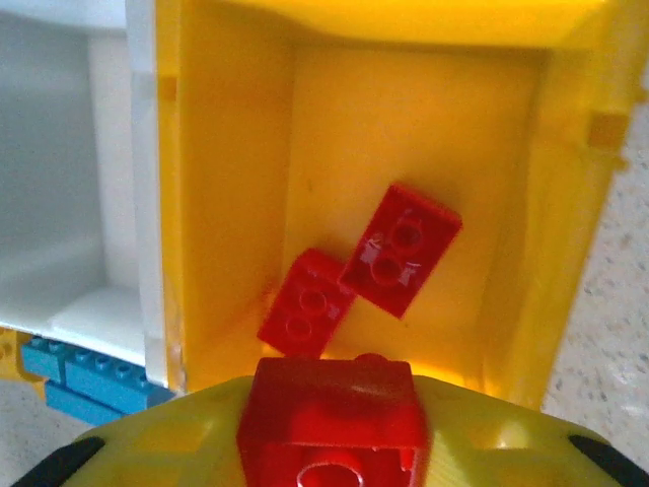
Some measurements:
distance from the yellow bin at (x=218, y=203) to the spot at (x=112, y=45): 12 centimetres
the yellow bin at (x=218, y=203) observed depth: 14 centimetres
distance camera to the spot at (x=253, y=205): 16 centimetres
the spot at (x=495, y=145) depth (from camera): 16 centimetres
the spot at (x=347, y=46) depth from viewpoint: 16 centimetres
